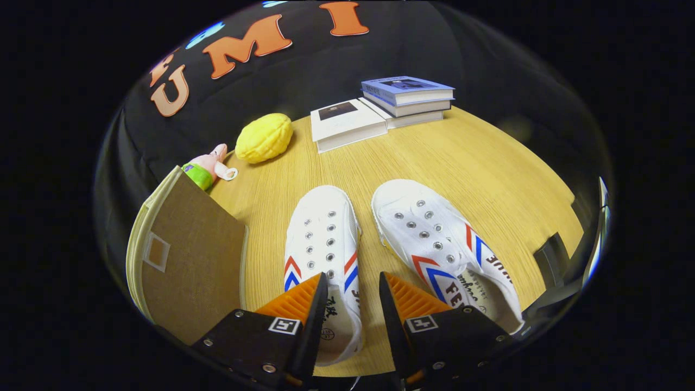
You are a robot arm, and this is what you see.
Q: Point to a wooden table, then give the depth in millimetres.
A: <489, 179>, 213 millimeters
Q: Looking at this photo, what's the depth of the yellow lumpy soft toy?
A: 341 millimeters
